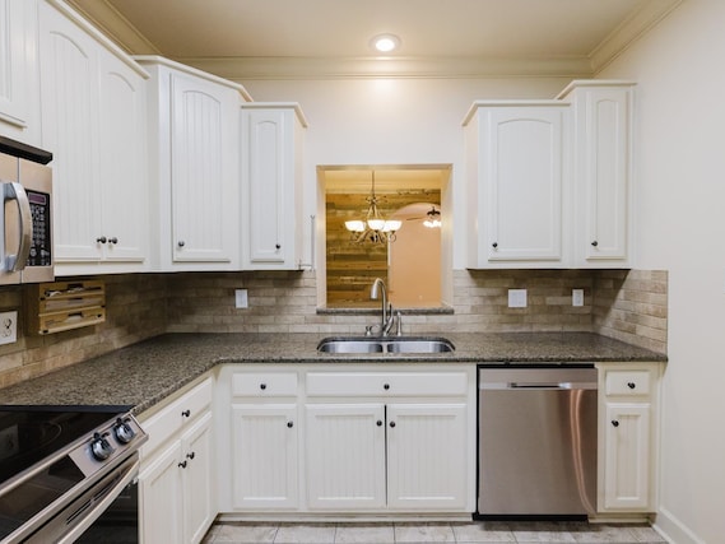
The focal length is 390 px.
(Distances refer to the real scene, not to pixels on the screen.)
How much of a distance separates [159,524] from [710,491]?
90.2 inches

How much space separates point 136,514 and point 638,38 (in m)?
3.18

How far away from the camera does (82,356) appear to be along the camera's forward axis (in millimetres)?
1933

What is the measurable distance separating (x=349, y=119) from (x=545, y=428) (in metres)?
2.17

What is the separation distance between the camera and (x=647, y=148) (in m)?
2.05

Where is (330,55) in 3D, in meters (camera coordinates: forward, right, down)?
(2.50, -0.20, -1.38)

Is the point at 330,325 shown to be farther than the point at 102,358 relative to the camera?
Yes

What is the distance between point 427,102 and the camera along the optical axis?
258 centimetres

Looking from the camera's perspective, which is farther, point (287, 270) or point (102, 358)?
point (287, 270)

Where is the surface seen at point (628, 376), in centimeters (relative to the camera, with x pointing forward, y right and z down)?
(194, 136, 53)

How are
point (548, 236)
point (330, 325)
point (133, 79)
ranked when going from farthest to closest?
point (330, 325) > point (548, 236) > point (133, 79)

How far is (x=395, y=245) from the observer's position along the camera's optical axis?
5455 mm

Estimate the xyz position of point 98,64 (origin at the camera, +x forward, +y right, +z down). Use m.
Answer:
(1.65, -1.08, -0.86)

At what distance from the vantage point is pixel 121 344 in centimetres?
224

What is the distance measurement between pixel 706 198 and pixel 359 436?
6.44ft

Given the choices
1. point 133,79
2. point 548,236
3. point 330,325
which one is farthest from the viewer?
point 330,325

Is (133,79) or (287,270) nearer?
(133,79)

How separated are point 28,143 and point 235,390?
132 centimetres

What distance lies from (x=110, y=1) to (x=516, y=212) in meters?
2.42

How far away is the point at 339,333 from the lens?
2.62 m

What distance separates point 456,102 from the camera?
8.43 ft

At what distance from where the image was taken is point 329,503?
6.65ft

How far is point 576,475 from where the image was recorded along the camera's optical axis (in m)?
1.94
